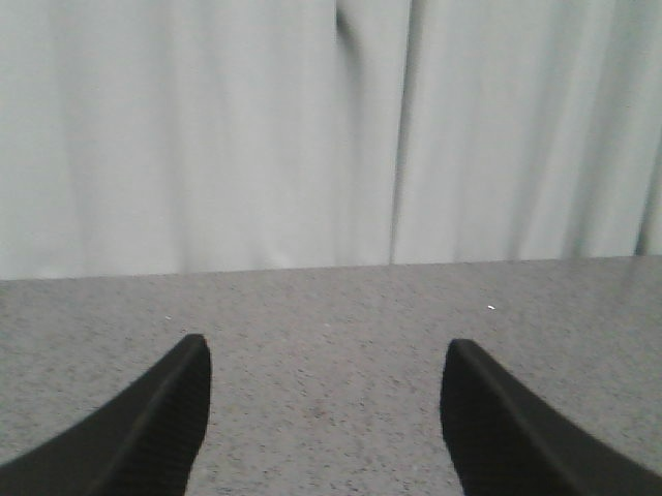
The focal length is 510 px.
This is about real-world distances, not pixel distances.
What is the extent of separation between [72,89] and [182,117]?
10.6 cm

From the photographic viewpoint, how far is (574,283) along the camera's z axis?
0.653 metres

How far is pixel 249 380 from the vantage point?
42.6 cm

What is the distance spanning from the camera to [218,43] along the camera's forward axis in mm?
516

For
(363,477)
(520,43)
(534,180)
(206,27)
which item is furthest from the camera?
(534,180)

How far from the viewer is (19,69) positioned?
44.4cm

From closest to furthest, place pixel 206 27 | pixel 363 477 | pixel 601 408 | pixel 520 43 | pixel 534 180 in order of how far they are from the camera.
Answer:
pixel 363 477, pixel 601 408, pixel 206 27, pixel 520 43, pixel 534 180

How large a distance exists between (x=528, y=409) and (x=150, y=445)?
6.0 centimetres

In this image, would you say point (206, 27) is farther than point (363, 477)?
Yes

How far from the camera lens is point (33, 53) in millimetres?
441

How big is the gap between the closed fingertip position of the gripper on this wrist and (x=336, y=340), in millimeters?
380

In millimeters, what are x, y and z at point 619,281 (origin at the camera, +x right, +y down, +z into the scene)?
(376, 71, 673)

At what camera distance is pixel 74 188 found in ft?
1.647

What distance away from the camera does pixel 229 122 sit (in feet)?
1.793

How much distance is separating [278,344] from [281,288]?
100 mm

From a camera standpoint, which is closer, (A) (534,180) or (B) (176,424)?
(B) (176,424)

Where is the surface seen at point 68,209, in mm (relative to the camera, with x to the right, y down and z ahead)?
(-260, -18, 509)

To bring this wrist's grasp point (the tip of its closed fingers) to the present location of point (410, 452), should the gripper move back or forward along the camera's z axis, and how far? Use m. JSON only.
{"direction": "forward", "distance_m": 0.260}

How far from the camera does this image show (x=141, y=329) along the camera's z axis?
47.2cm

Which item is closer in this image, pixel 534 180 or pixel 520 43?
pixel 520 43

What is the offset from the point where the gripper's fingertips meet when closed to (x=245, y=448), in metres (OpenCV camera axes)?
(-0.061, 0.124, 0.247)

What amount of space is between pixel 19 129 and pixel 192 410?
0.465 metres

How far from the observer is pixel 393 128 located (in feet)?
1.880

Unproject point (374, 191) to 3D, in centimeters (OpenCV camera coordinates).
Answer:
(5.1, -4.2, 60.3)

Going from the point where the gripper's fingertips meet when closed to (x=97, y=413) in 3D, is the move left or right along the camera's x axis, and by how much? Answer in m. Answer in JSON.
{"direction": "left", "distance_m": 0.035}

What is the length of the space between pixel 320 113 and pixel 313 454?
13.22 inches

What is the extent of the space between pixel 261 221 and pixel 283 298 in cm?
9.8
